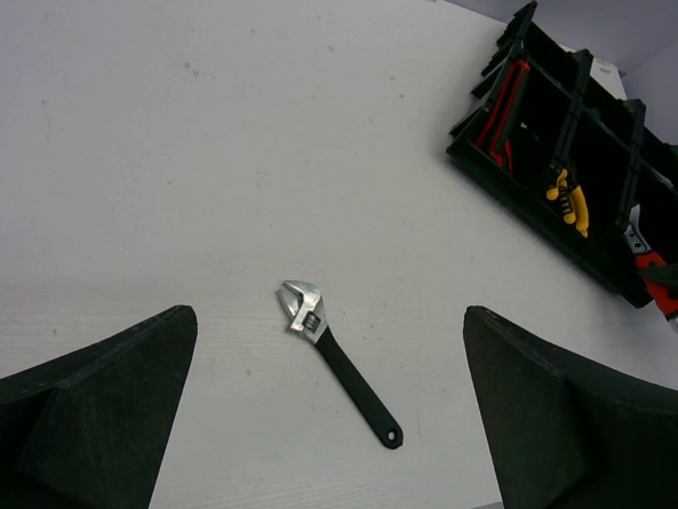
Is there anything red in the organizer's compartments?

Yes, there are red-handled items in it.

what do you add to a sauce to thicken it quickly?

A cornstarch slurry

How do the spot at pixel (293, 34) and the spot at pixel (247, 182) compare, which is closer to the camera?

spot at pixel (247, 182)

Depth of the spot at pixel (78, 46) from the viewer, in millimeters? Just the number.

421

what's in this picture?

An adjustable wrench lies on a white table between two dark gripper fingers, with a black compartmented organizer holding tools at the upper right.

Pick the nearer of the black-handled adjustable wrench @ (336, 363) and the spot at pixel (300, 94).

black-handled adjustable wrench @ (336, 363)

Distance of the black tray @ (515, 208) from the lens, in millimeters? Just the number.

583

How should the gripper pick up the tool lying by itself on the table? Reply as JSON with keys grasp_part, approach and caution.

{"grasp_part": "middle of the black handle", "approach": "from above, with the fingers closing across the handle's narrow width", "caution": "the metal head is heavy, so grip firmly to stop it tilting"}

